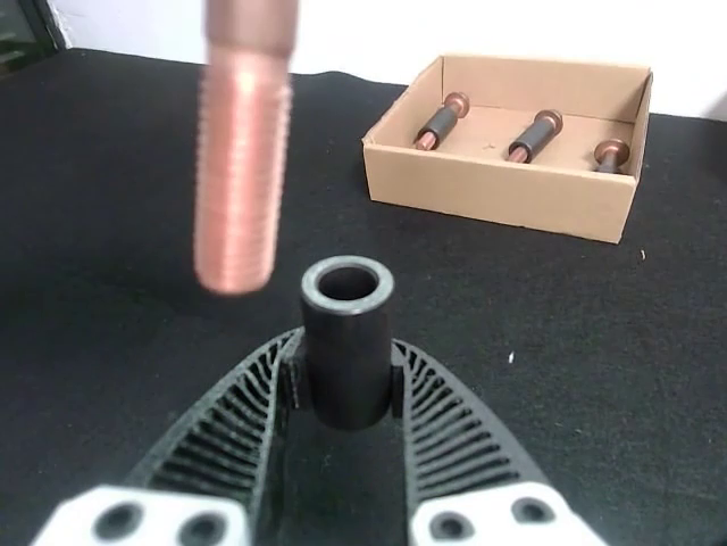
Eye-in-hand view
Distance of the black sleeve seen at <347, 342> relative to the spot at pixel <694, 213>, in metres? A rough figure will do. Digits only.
0.20
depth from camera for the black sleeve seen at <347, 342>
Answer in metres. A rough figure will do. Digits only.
0.10
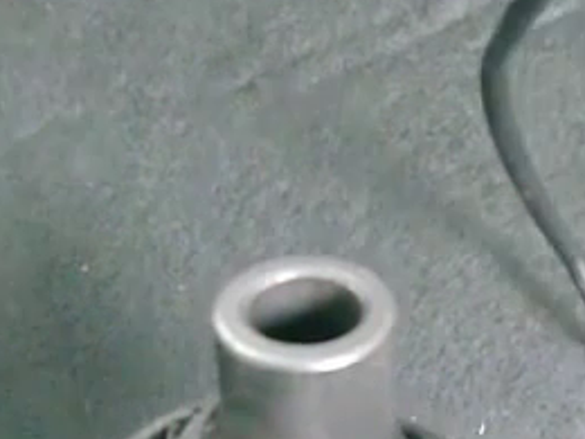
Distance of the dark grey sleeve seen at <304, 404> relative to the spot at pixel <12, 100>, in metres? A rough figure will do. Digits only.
0.13
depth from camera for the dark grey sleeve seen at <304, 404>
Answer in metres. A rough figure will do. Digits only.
0.11
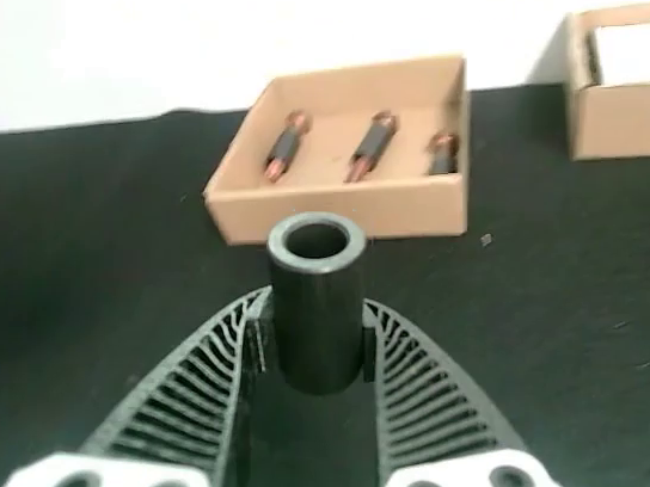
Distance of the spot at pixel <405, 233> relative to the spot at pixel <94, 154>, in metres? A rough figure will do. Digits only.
0.25
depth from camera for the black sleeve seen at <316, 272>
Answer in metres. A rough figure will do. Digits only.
0.10
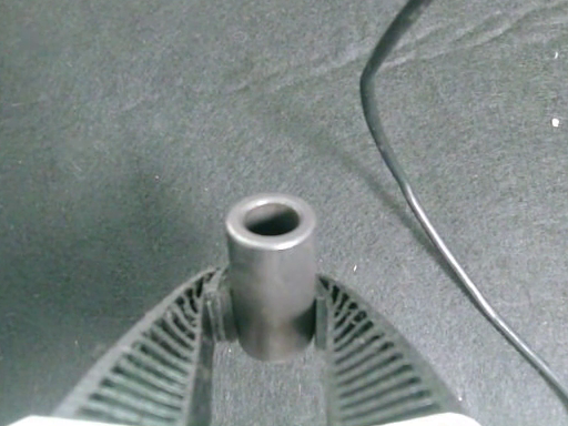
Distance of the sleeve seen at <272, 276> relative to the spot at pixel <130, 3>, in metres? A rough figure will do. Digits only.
0.16
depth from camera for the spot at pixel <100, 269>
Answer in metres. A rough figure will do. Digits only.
0.19
